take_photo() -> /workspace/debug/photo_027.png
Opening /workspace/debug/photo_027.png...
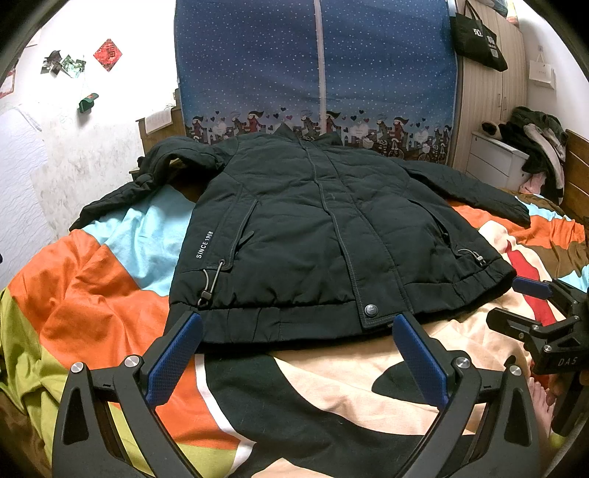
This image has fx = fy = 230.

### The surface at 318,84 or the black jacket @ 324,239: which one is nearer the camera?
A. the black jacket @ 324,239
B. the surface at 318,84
A

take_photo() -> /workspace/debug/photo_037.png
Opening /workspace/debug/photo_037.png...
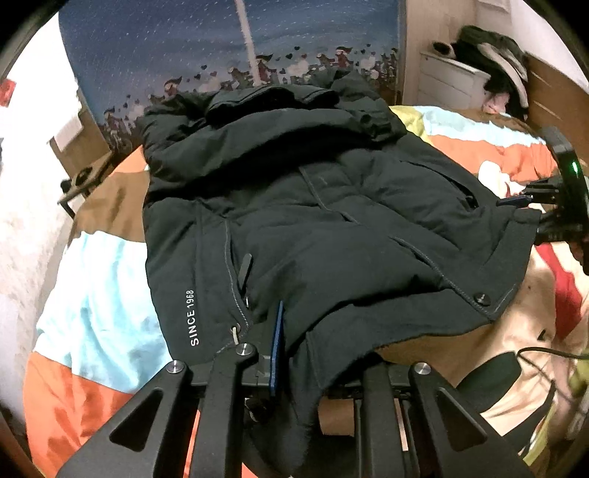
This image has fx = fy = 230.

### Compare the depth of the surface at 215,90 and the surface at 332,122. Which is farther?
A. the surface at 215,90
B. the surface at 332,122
A

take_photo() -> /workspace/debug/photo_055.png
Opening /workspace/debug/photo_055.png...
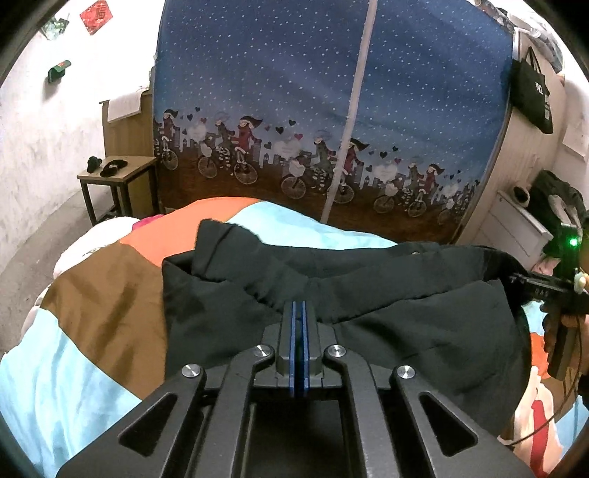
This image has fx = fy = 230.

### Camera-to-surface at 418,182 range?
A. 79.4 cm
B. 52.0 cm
A

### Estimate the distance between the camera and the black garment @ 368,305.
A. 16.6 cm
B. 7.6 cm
A

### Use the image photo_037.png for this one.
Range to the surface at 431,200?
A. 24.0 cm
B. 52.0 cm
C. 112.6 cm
A

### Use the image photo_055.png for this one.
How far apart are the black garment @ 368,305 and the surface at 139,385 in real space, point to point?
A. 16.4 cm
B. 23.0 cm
B

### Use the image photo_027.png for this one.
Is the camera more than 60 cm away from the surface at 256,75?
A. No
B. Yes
B

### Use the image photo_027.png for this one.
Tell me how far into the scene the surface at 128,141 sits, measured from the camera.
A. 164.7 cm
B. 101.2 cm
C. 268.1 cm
A

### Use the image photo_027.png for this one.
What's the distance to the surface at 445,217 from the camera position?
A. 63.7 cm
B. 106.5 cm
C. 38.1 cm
C

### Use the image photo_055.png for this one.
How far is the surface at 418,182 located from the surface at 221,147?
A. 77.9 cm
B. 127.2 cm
A

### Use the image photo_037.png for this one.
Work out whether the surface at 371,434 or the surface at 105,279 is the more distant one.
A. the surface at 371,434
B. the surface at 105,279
B

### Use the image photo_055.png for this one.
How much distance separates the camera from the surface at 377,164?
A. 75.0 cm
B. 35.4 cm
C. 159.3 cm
A

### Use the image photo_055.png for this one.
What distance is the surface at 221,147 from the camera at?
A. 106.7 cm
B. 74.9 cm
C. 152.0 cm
B

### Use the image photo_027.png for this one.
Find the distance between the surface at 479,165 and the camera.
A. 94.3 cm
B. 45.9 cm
A

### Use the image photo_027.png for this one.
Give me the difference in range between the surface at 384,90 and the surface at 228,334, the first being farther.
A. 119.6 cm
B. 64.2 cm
B

